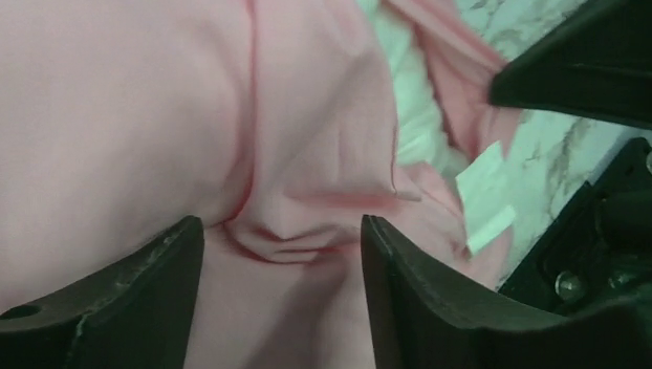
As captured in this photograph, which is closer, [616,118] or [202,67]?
[202,67]

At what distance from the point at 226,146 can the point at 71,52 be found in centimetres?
5.7

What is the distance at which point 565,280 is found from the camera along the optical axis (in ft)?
1.44

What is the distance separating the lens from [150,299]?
0.09 metres

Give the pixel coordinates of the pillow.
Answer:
(407, 111)

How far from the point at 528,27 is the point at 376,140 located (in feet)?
1.16

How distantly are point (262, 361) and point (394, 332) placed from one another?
0.260 ft

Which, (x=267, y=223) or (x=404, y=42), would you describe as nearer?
(x=267, y=223)

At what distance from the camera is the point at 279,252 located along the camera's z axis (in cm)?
17.1

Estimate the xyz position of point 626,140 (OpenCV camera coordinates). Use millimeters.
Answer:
(320, -47, 492)

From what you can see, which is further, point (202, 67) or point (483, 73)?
point (483, 73)

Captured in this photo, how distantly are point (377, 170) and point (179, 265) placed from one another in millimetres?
91

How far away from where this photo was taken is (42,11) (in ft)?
0.43

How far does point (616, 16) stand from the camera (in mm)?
186

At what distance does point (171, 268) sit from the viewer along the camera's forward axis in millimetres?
109

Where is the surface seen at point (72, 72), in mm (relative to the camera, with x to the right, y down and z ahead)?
(-78, -35, 135)

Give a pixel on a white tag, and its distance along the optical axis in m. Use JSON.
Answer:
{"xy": [485, 195], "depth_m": 0.229}

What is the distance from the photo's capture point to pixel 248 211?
6.36 inches

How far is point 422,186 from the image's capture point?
0.680ft
